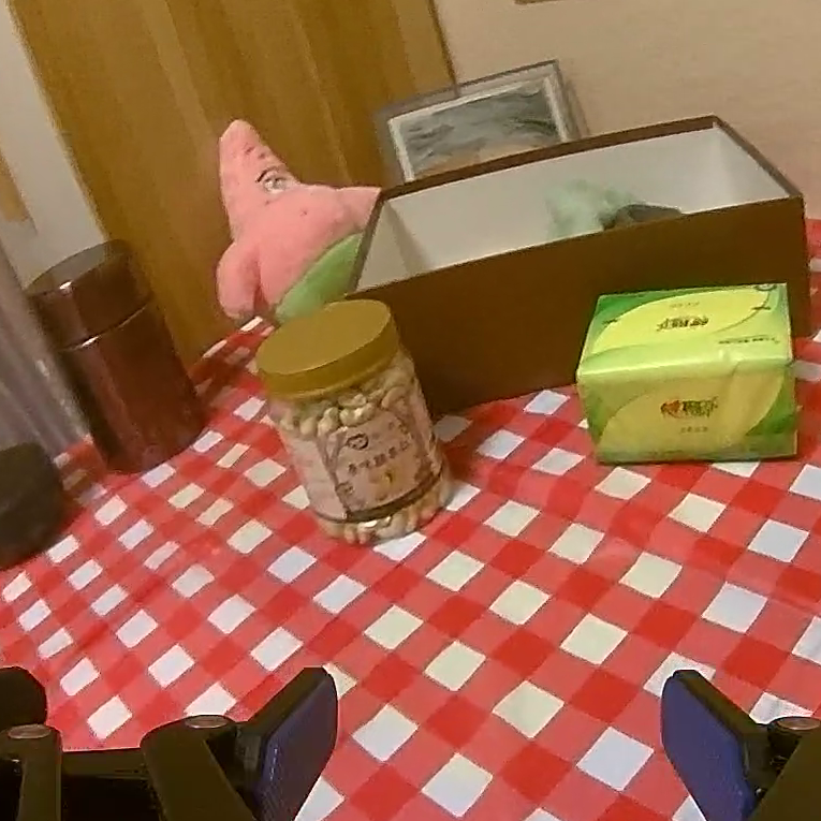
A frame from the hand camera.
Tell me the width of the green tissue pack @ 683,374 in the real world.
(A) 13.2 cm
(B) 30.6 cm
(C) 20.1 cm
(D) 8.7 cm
A

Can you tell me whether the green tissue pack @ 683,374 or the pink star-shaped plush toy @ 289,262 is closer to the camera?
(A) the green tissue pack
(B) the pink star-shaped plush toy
A

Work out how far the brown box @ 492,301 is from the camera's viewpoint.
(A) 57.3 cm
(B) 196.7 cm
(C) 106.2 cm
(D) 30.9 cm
A

